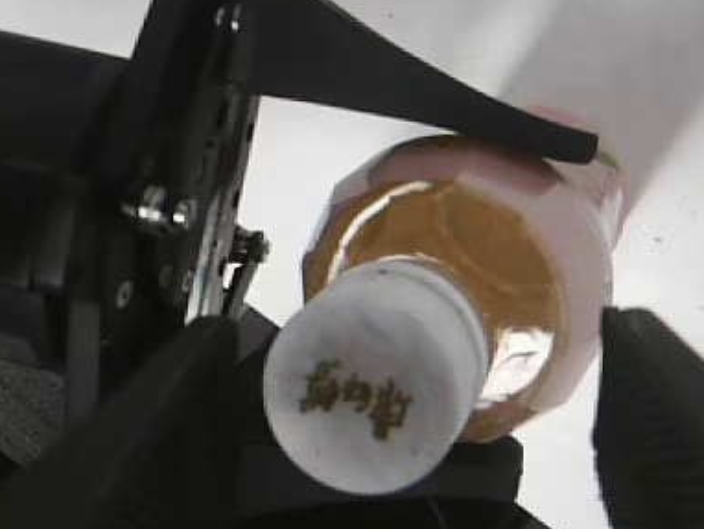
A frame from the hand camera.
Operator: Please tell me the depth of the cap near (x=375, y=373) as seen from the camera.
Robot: 0.125 m
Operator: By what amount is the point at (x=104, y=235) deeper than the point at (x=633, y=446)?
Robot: 0.065 m
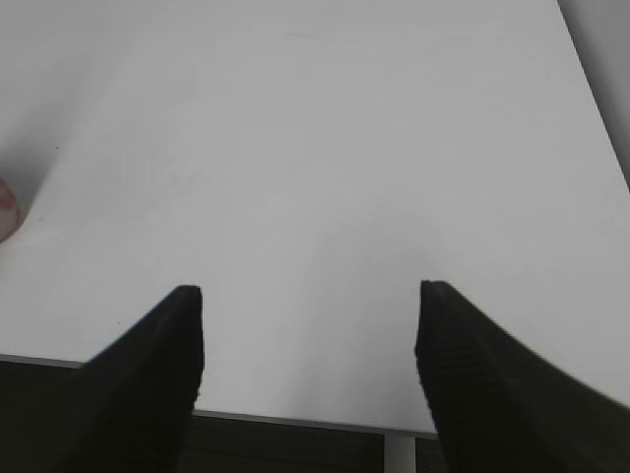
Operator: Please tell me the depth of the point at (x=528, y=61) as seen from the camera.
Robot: 0.556 m
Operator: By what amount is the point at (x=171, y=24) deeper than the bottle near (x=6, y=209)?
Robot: 0.192 m
